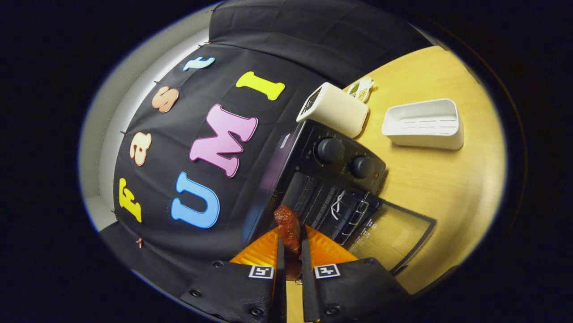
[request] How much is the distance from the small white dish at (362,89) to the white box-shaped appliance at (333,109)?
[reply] About 0.223 meters.
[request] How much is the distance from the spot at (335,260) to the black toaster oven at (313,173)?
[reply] About 0.129 meters.
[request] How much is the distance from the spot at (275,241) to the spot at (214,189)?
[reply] About 0.703 meters.
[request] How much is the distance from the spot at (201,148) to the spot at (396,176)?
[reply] About 0.829 meters.
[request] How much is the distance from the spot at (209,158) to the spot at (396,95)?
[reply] About 0.834 meters.
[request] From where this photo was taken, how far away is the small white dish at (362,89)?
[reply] About 0.394 meters.
